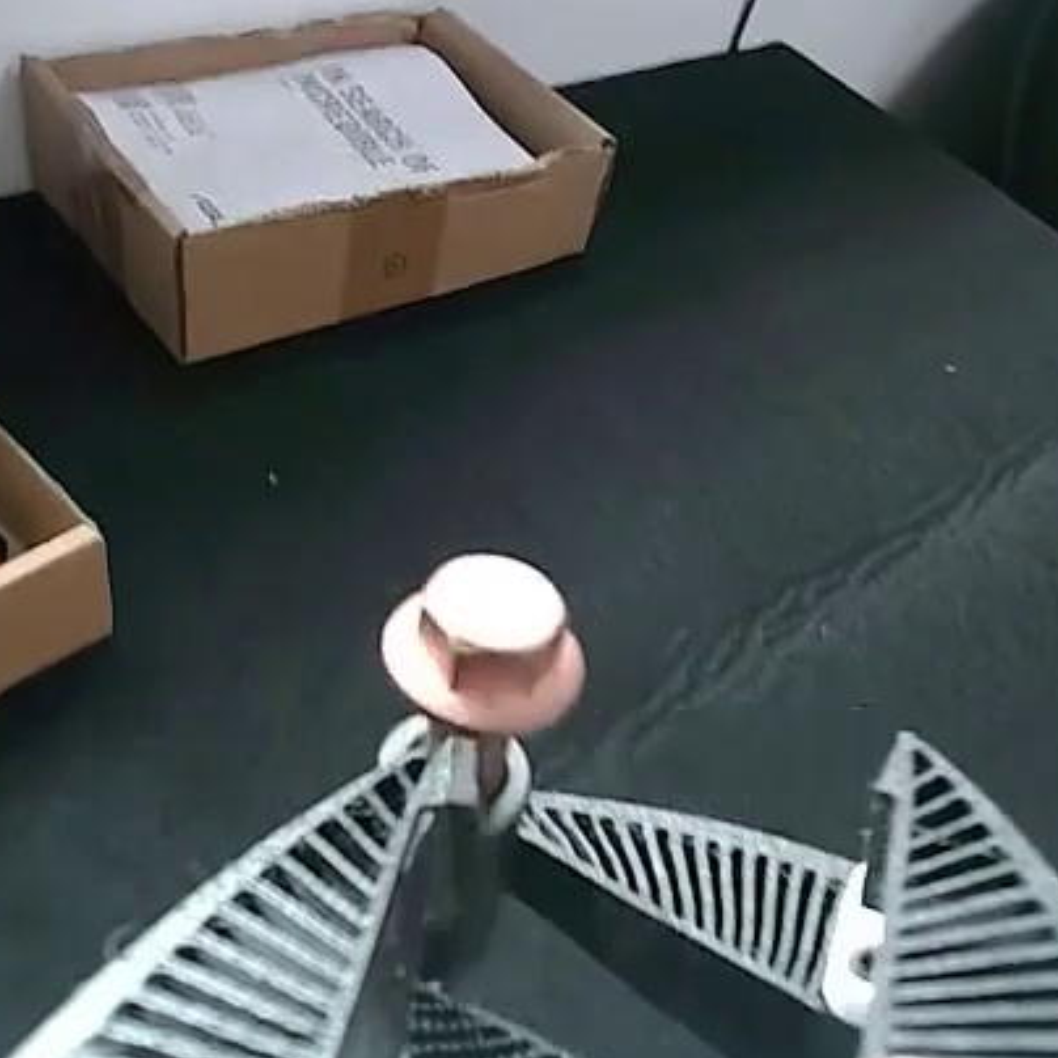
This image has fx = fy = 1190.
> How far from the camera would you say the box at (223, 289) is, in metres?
Around 0.37 metres.
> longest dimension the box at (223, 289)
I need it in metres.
Best guess, 0.19 metres.
